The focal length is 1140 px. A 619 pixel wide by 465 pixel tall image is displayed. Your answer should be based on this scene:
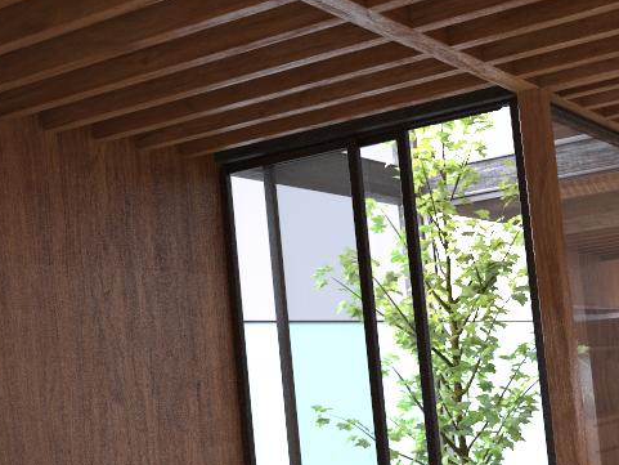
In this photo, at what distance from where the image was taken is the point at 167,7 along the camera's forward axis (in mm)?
3529

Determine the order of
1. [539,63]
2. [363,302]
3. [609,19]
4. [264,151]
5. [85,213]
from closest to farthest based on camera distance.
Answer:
[609,19]
[539,63]
[85,213]
[363,302]
[264,151]

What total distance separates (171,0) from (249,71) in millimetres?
584

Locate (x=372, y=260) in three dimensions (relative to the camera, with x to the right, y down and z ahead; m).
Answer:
(0.28, 0.13, 5.08)

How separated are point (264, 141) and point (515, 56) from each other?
156 centimetres

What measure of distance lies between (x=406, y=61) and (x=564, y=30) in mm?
561

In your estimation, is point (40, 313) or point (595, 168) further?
point (595, 168)

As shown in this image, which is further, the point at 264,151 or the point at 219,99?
the point at 264,151

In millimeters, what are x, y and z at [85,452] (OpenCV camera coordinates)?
(-882, 868, 4484)

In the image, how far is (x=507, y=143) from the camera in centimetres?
695

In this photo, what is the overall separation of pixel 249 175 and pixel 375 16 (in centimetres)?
199

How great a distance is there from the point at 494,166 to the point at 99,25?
3.76 metres

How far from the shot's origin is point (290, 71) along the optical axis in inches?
169

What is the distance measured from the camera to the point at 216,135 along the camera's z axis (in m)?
5.18

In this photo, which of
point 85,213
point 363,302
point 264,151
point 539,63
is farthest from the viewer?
point 264,151

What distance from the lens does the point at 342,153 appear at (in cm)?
514

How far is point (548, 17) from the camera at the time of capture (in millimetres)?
3739

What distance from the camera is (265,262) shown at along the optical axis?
534 cm

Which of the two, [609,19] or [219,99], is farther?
[219,99]

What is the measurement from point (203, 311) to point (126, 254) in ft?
1.78

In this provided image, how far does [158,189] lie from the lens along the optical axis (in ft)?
16.8

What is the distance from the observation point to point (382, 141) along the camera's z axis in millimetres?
5079

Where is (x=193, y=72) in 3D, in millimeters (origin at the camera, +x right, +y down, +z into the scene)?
(-417, -574, 4186)
